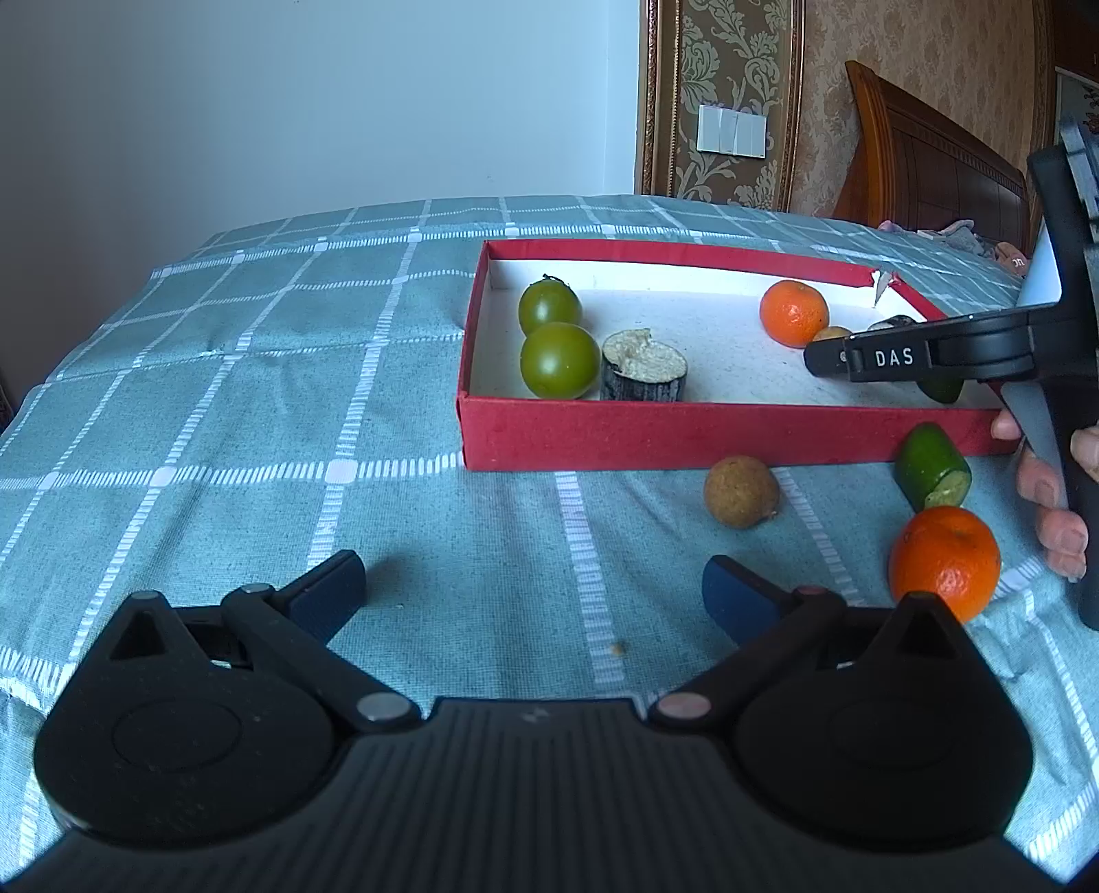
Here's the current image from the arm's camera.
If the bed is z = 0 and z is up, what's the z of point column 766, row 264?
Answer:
It's 1.1 inches up.
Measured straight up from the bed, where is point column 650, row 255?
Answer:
It's 1.0 inches up.
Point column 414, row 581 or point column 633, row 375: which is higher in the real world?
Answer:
Point column 633, row 375 is higher.
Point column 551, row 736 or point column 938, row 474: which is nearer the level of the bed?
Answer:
Point column 938, row 474 is lower.
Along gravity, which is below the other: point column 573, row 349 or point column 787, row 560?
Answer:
Point column 787, row 560 is lower.
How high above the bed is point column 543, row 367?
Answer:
Its height is 0.9 inches.
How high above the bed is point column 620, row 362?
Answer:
It's 1.3 inches up.
